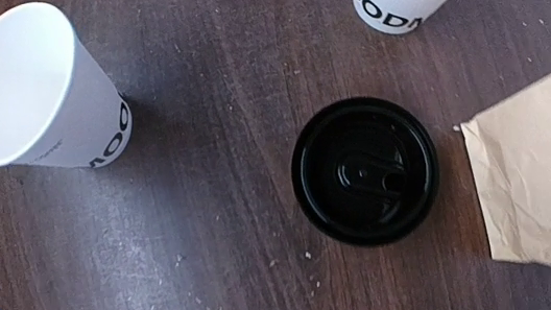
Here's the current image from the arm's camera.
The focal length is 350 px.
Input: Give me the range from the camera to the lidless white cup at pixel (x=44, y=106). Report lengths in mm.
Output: around 129 millimeters
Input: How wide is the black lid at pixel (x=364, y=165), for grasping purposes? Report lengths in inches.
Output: around 3.5 inches
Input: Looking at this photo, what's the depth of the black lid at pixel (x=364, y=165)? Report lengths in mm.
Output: around 221 millimeters
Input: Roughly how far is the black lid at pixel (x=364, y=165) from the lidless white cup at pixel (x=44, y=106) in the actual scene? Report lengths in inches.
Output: around 7.2 inches
